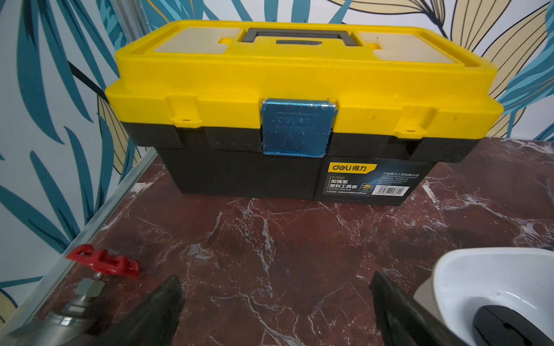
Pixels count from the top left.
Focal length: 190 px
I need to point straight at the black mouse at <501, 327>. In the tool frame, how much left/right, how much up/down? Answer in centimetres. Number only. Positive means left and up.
-20.5, -11.0

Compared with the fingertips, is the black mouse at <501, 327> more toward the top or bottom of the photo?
bottom

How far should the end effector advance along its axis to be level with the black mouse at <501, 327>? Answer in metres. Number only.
0.035

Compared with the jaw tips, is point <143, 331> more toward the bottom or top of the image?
bottom

